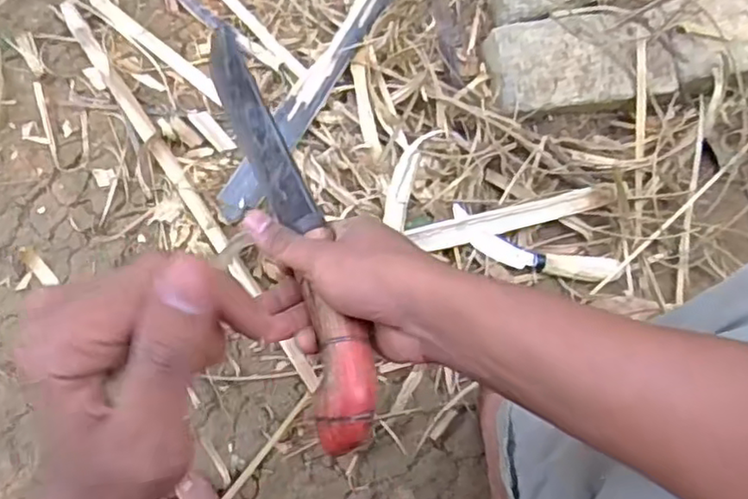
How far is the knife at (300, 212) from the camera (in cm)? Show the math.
Edge pixels: (227, 25), (354, 453)
True size across the line of sight ≈ 30.2 cm
Apparent size = sqrt((354 - 227)^2 + (453 - 25)^2) = 446 px
Focal length ≈ 660 px
Distance = focal length * true size / apparent size = 660 * 30.2 / 446 = 44.7 cm
